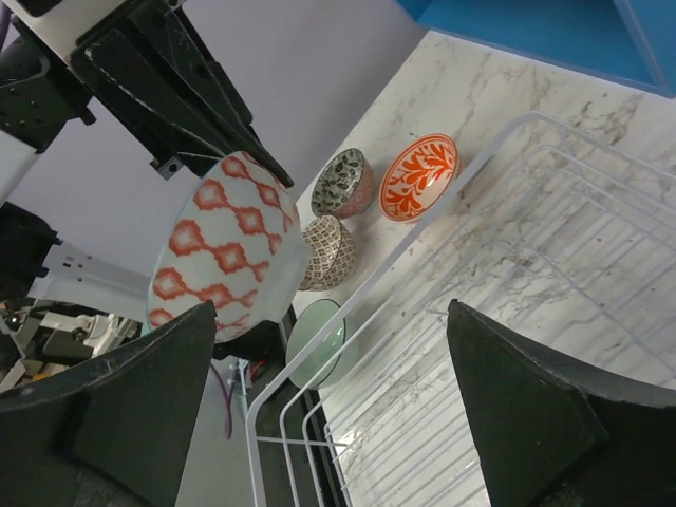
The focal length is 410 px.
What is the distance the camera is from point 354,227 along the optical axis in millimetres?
642

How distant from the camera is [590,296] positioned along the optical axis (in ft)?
1.113

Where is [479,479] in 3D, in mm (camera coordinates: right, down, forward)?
(121, 191, 348)

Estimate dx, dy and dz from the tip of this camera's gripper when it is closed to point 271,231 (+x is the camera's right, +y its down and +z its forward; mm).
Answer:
(-31, -32, 61)

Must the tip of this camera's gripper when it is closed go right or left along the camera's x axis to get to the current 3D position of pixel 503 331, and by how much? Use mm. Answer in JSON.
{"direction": "right", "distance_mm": 47}

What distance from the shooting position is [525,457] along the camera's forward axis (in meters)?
0.089

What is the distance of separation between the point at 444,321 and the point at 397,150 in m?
0.309

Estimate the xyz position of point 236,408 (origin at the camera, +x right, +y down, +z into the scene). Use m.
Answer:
(-0.166, 0.255, 0.681)

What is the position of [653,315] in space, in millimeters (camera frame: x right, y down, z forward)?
(234, 45, 301)

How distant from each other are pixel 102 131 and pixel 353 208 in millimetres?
475

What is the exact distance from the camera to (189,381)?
12.2 cm

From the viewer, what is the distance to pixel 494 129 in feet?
1.636

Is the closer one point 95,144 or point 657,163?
point 657,163

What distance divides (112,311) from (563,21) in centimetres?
65.4

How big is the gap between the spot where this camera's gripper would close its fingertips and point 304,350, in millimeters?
283

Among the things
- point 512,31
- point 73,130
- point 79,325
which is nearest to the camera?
point 512,31

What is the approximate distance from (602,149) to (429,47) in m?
0.408

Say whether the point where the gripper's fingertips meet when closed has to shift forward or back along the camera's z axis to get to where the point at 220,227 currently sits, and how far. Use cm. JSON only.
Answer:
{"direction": "forward", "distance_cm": 4.4}

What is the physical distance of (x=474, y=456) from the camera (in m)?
0.358

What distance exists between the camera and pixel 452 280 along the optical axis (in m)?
0.455

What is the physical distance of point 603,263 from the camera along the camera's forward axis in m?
0.342

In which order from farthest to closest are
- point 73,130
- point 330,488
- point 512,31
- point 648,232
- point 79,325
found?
point 79,325
point 73,130
point 512,31
point 330,488
point 648,232

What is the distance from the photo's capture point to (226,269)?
19.5cm

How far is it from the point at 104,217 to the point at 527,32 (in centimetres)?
78.8

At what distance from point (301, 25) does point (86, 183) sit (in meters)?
0.488

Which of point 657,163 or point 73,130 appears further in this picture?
point 73,130

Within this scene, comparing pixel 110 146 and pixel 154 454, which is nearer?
pixel 154 454
